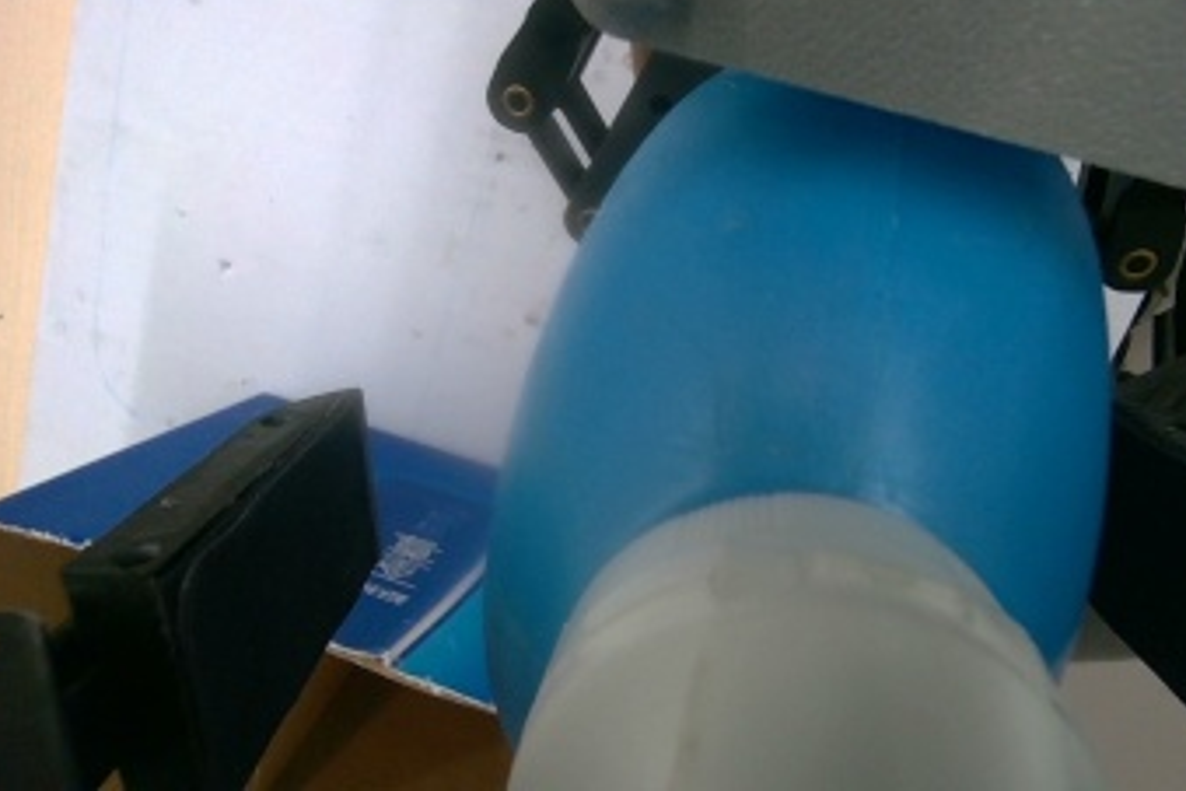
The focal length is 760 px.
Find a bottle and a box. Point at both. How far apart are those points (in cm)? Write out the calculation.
Bottle: pixel (799, 519), depth ≈ 6.0 cm
Box: pixel (393, 726), depth ≈ 32.5 cm
Offset in the image plane ≈ 18.3 cm
Depth offset = 32.5 − 6.0 = 26.5 cm
Distance = √(offset in the image plane² + depth offset²) = √(18.3² + 26.5²) = 32.2 cm
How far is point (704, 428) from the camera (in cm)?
7.0
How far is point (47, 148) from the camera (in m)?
0.38
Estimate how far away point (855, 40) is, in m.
0.07
